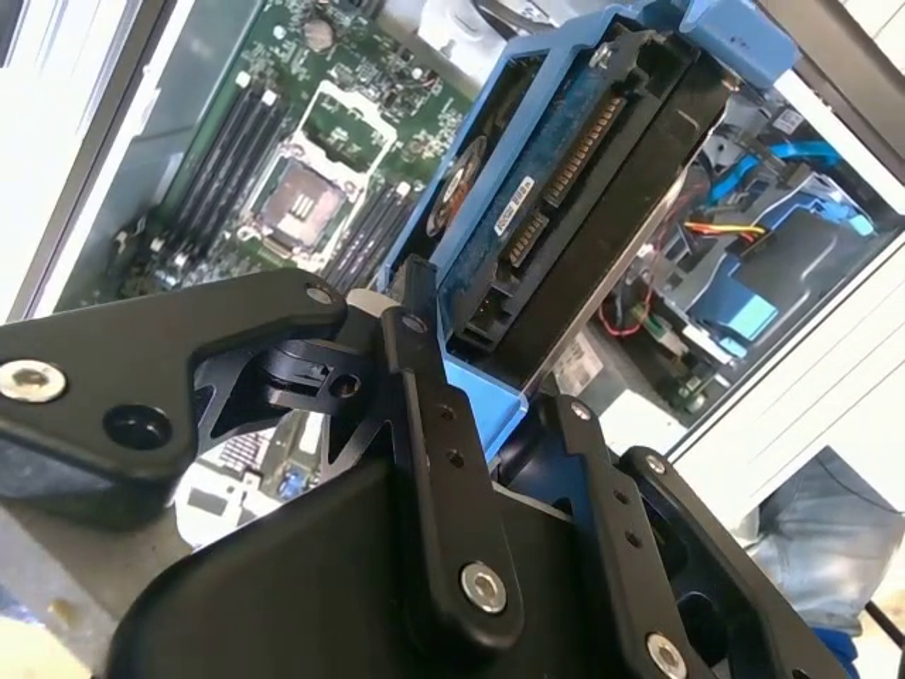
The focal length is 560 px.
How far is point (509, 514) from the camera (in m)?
0.090
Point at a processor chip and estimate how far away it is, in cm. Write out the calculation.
Location: (303, 204)
Edge pixels: (279, 232), (318, 174)
Span in pixels = sqrt((318 - 279)**2 + (232 - 174)**2) = 70 px
Real span ~ 6.0 cm
Depth = focal length * real span / span in pixels = 560 * 6.0 / 70 = 48.0 cm
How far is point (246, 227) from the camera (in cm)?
46.6
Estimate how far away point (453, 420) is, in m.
0.092
